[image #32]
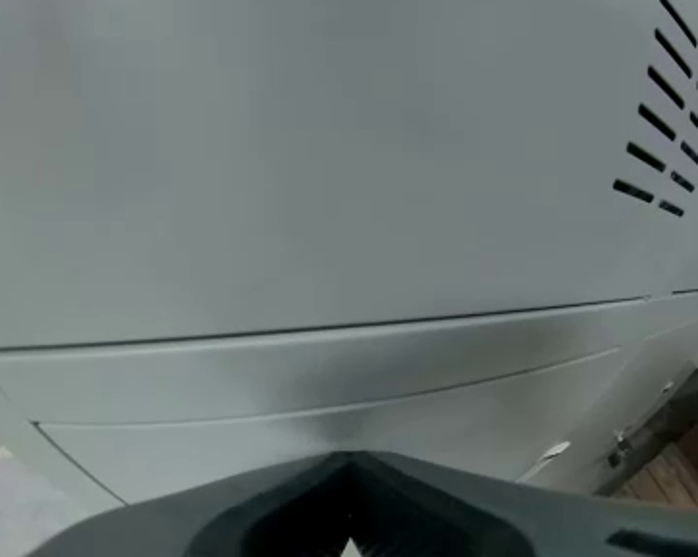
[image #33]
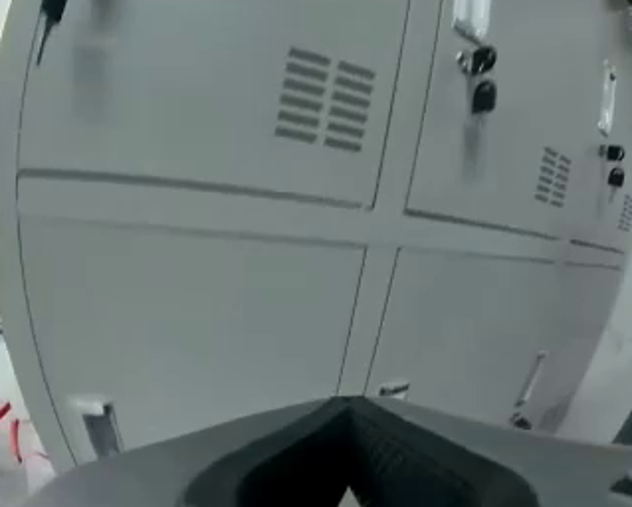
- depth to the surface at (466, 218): 9.9 inches
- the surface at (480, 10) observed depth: 7.8 inches
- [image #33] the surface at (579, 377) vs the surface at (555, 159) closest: the surface at (555, 159)
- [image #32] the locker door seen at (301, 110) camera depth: 1.6 inches
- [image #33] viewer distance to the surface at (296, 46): 6.8 inches
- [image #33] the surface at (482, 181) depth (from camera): 9.7 inches
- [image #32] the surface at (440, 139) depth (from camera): 1.9 inches
